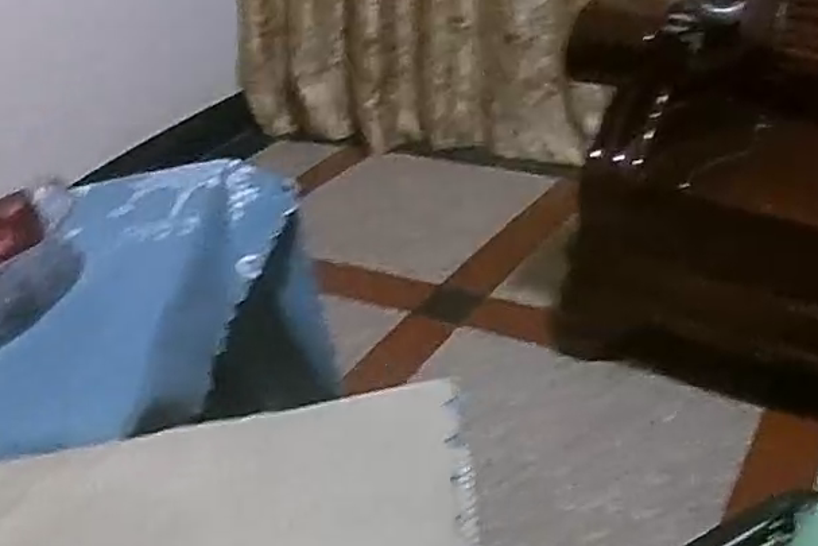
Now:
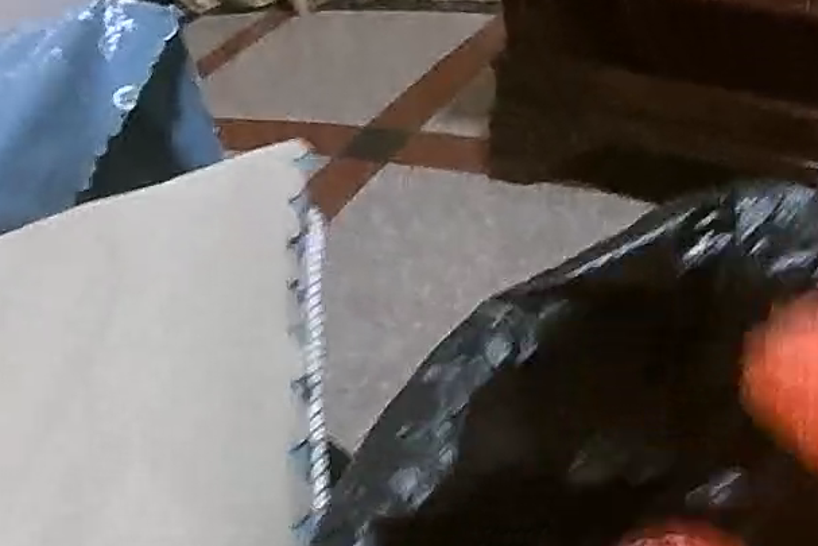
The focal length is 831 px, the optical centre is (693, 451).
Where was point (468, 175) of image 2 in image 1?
[536, 347]
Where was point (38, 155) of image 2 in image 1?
[187, 321]
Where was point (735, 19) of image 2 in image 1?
[784, 234]
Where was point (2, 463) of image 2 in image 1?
out of view
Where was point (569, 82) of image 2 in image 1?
[634, 275]
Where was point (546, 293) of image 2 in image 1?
out of view
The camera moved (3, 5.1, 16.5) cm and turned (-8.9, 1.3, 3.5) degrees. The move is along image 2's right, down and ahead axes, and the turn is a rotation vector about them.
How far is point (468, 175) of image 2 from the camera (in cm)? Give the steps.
In image 1: (536, 347)
Lens distortion: too large to triangulate
Depth ≈ 129.5 cm
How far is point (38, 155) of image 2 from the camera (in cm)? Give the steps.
In image 1: (187, 321)
Lens distortion: too large to triangulate
Depth ≈ 51.4 cm
